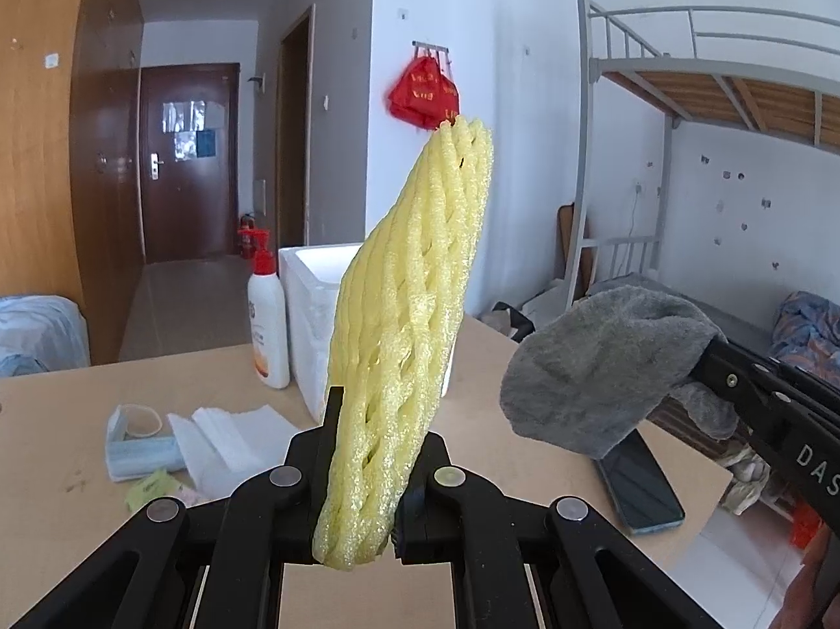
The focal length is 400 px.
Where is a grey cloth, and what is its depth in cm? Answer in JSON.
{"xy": [609, 364], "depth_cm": 14.2}
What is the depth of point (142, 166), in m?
3.310
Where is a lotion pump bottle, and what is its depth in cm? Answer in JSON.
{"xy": [268, 325], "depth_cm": 45.7}
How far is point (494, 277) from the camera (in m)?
2.176
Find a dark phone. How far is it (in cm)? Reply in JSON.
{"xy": [638, 484], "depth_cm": 29.5}
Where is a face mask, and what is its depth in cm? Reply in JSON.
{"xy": [141, 445], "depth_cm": 31.5}
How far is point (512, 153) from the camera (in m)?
1.957
